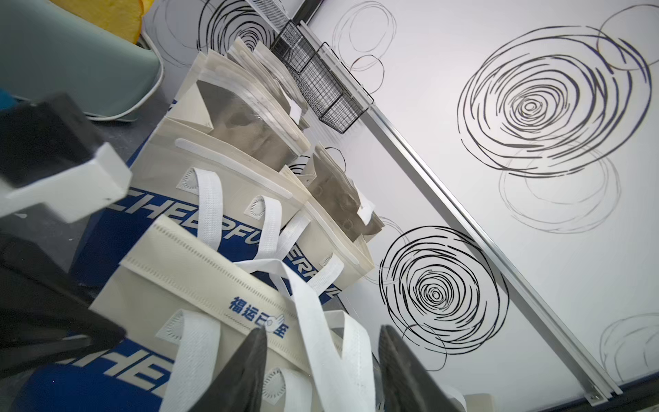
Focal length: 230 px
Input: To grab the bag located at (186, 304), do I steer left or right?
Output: left
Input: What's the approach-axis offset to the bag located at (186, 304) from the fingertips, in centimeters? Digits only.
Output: 5.0
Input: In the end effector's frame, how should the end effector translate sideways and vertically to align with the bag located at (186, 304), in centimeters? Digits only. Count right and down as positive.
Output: -9.4, 3.9
